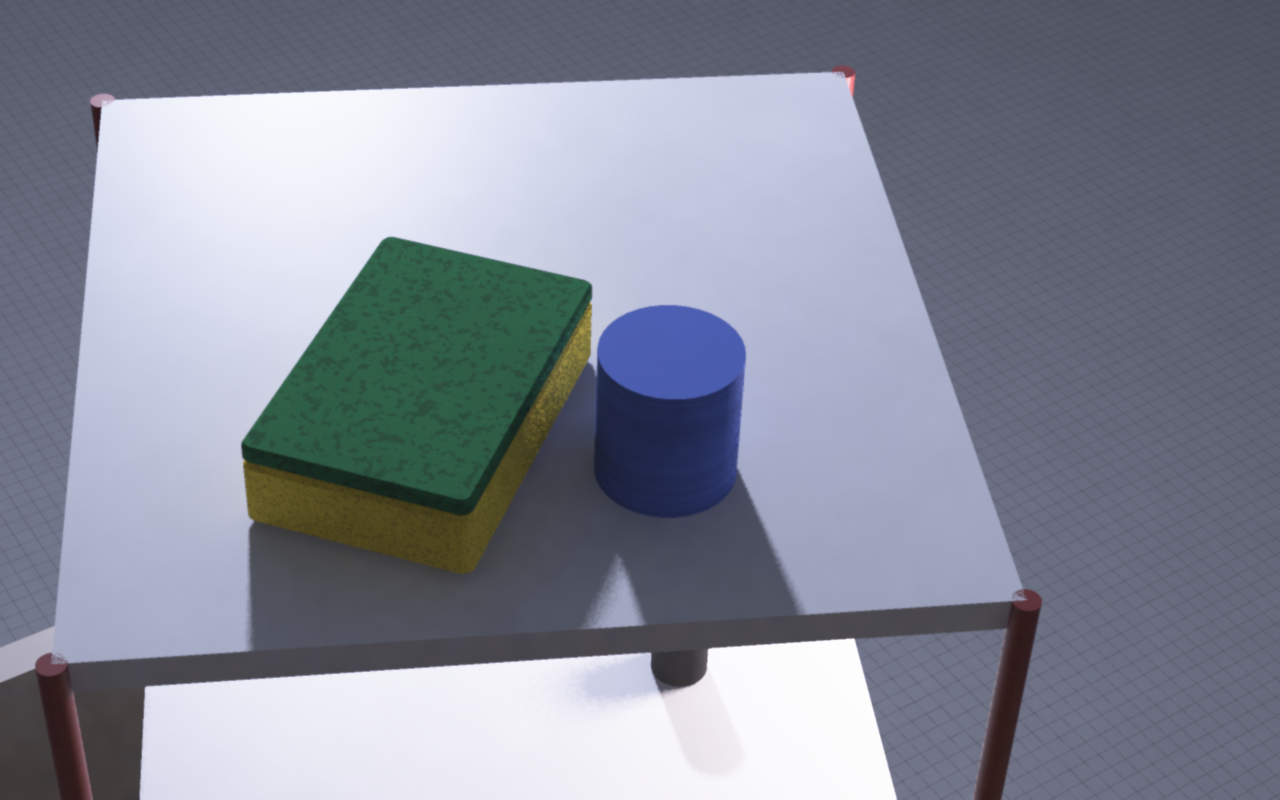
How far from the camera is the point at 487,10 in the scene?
10.423 ft

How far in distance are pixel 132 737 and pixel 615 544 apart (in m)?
0.52

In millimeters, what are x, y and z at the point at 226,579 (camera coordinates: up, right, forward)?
(-49, -113, 640)

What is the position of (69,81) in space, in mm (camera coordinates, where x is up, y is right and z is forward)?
(410, -734, 3010)

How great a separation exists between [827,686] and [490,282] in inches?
9.70

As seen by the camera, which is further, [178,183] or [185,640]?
[178,183]

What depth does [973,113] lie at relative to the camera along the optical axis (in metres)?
3.02

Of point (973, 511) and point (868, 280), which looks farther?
point (868, 280)

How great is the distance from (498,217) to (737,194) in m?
0.08

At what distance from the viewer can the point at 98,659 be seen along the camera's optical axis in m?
0.62

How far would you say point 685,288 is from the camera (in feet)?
2.45

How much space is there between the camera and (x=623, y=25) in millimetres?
3159

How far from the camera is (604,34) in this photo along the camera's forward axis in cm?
314.0

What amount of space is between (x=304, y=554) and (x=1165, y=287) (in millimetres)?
2231

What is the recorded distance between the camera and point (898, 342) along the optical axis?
0.73 metres

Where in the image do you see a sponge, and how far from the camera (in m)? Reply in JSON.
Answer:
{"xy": [419, 404], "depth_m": 0.654}

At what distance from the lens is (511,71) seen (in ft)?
10.05

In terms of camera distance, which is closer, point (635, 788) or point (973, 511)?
point (973, 511)
